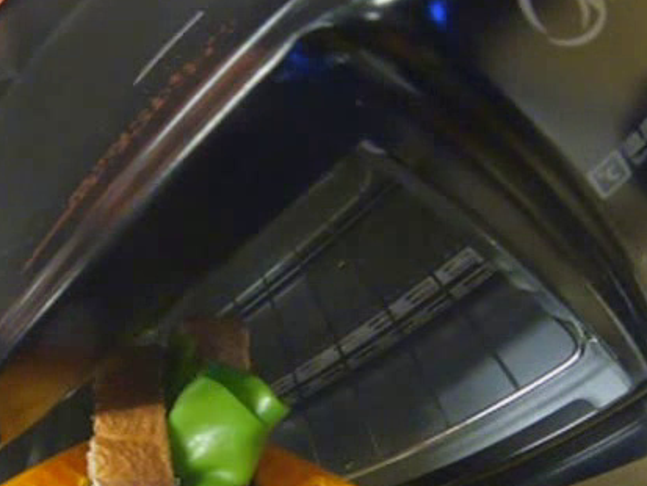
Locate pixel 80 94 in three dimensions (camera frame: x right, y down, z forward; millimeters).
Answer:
(-269, -203, 522)

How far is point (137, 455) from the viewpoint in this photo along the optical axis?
0.289ft

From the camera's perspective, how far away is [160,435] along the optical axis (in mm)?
94

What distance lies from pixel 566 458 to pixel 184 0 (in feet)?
1.835

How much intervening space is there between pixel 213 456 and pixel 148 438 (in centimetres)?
1.4

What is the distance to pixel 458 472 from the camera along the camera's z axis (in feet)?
0.522

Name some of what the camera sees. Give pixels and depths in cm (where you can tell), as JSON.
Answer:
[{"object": "sandwich", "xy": [166, 466], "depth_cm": 8.8}, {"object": "wire rack", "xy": [408, 309]}, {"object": "black toaster oven", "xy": [566, 43]}]

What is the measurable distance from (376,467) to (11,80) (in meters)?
0.575

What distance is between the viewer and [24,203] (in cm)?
59.1

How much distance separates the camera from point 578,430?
0.451ft

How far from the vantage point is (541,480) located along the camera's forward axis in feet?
0.466

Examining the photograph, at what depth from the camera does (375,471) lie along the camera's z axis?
0.183 m

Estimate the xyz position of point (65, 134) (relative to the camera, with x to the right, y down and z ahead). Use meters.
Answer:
(-0.302, -0.156, 0.547)

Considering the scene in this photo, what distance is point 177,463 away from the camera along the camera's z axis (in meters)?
0.092
